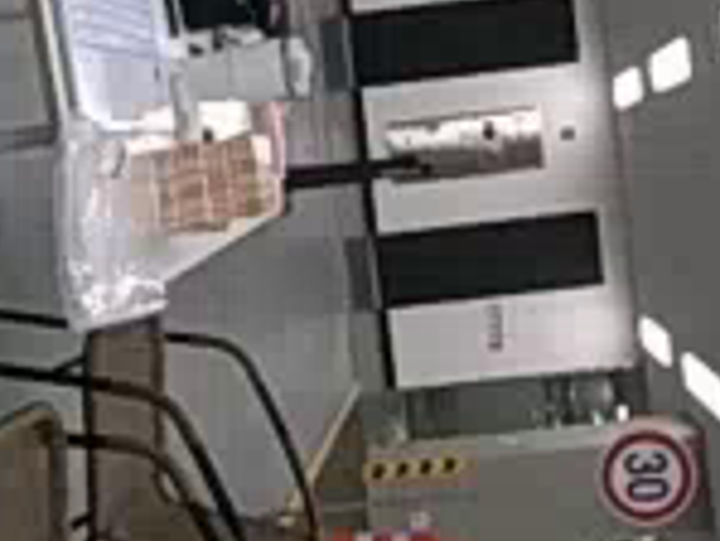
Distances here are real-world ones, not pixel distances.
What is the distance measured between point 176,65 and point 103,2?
32.5cm

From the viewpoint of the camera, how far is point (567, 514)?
7988 millimetres

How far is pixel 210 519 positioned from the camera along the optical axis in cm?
174.8

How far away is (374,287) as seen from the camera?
366.09 inches

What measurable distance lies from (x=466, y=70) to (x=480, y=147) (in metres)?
0.66

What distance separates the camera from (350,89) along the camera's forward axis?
8775mm

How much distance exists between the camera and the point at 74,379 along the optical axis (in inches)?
71.59

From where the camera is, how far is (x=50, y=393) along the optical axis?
265.8 centimetres

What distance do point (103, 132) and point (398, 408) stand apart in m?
8.46

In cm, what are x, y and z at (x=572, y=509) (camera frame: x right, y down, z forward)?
(162.8, 181.2, 798.4)

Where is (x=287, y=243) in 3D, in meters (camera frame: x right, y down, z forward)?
(-0.472, -0.187, 7.130)

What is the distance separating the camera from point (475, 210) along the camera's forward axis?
8.90 meters

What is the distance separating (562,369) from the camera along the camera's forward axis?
930.2 centimetres

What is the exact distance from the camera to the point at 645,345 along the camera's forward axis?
30.038ft

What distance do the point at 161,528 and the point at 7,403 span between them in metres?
0.73

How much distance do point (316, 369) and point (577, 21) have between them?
359.1 centimetres

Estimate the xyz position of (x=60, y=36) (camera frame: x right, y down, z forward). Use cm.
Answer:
(-31.5, -24.9, 112.3)
